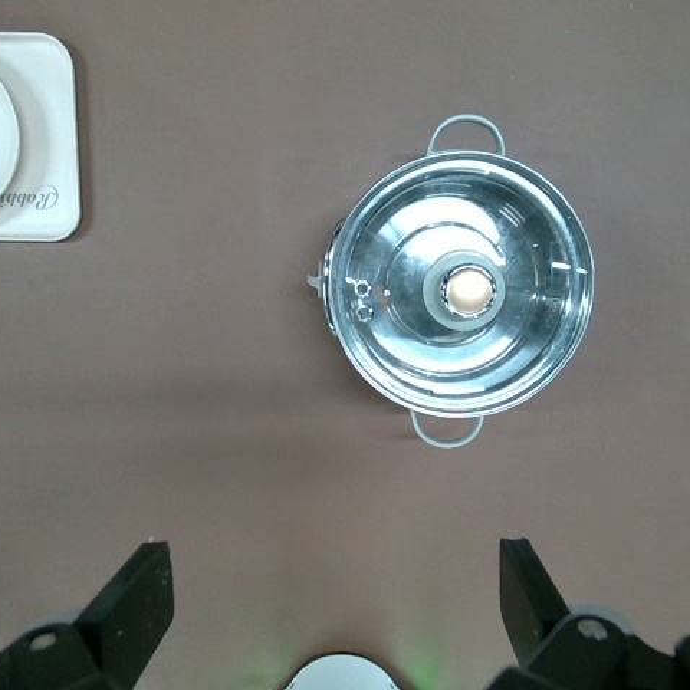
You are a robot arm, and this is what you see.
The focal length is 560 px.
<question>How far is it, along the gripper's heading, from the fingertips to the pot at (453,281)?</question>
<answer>30.4 cm</answer>
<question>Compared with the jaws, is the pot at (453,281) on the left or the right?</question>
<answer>Right</answer>
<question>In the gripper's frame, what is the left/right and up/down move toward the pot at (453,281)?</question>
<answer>8.0 cm right, then 8.0 cm up</answer>
